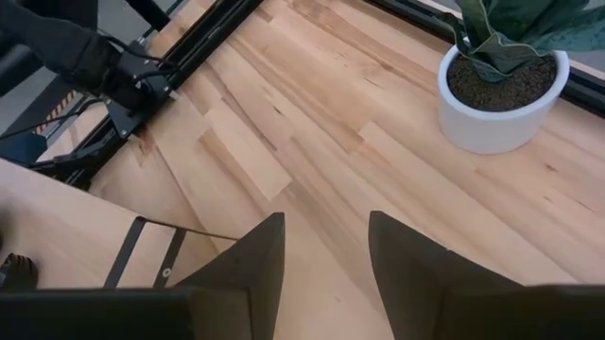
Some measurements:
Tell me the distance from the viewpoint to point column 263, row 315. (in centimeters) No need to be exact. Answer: 7cm
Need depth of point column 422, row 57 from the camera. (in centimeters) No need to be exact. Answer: 38cm
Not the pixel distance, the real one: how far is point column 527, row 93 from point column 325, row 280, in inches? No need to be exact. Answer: 10in
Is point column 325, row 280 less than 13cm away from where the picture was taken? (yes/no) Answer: no
